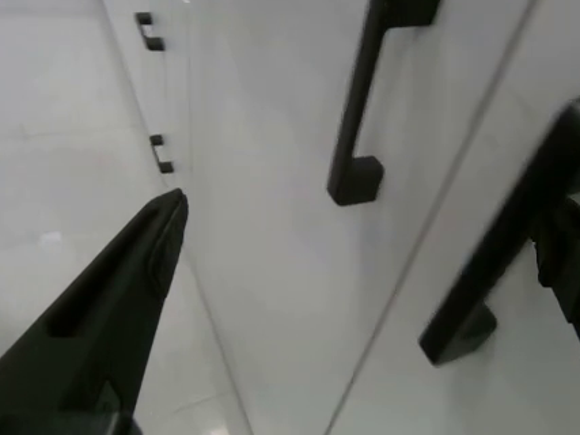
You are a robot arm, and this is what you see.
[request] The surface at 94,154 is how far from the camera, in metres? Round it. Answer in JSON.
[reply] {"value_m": 1.07}
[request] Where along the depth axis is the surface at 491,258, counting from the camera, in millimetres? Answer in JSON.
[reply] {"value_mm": 112}
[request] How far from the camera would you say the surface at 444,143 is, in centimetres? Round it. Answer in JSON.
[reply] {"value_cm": 14}
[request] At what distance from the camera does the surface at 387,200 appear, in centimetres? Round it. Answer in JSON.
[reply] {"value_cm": 18}
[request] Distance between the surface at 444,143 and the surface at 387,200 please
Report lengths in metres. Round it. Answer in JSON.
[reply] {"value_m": 0.04}
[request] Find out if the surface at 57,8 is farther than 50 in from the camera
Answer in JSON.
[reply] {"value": true}
